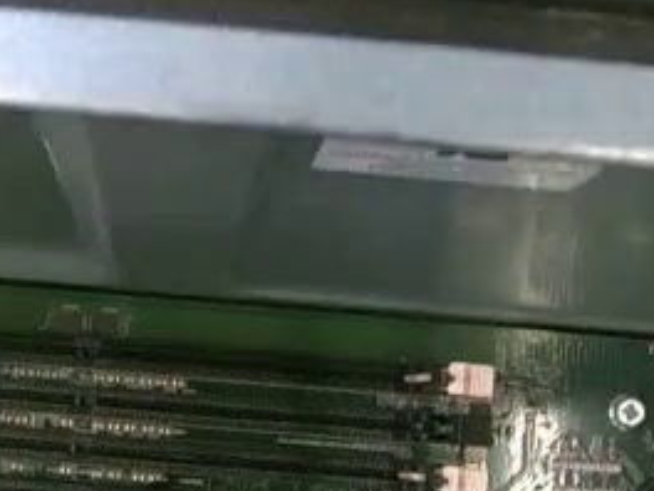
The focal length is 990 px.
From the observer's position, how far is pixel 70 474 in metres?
0.199

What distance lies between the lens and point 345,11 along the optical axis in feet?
0.224

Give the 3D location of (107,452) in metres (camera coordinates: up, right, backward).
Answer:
(-0.043, -0.046, -0.201)

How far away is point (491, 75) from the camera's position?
6.9 centimetres

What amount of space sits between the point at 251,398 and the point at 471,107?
0.147 metres

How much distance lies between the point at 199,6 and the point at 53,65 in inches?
0.41

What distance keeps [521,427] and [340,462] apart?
4.1 cm

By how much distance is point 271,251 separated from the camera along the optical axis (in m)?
0.166

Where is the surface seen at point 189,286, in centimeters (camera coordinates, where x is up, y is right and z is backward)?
(-0.8, -2.8, -19.5)

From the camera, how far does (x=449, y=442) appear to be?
0.665 ft

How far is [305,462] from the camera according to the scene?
207 millimetres

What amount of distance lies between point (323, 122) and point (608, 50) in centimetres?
2.0

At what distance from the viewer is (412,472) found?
0.681 feet

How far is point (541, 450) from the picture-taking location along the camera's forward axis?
0.218 metres

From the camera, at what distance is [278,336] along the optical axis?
21.1 cm

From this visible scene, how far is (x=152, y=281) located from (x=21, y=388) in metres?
0.038

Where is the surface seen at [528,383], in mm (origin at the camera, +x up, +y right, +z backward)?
(-30, 43, -220)
